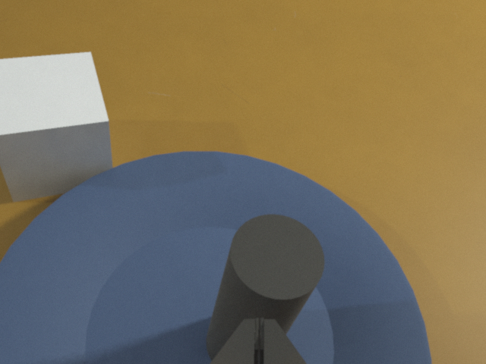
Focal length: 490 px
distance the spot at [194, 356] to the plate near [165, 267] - 5 centimetres
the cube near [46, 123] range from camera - 24 centimetres
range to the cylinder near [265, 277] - 16 centimetres
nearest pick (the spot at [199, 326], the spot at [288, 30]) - the spot at [199, 326]
